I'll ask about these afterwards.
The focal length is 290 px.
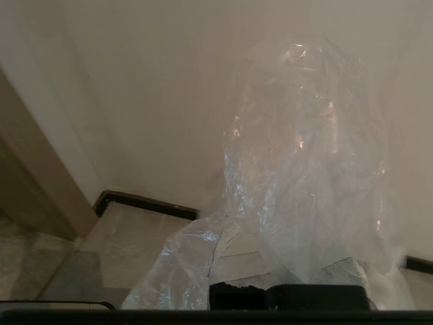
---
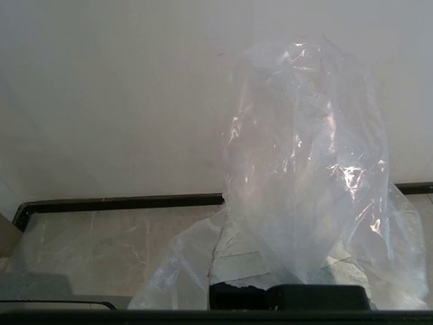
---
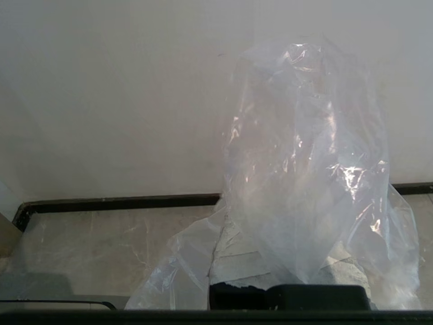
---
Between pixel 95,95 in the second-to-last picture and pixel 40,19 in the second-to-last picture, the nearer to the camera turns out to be pixel 40,19 in the second-to-last picture.
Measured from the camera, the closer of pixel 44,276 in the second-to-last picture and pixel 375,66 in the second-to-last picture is pixel 375,66 in the second-to-last picture.
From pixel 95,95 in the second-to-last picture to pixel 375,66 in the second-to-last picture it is 57.9 centimeters.
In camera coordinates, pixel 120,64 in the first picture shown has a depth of 54.5 centimeters.
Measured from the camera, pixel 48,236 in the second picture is 86.2 centimeters away.
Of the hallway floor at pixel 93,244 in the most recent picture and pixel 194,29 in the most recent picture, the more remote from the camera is the hallway floor at pixel 93,244 in the most recent picture.
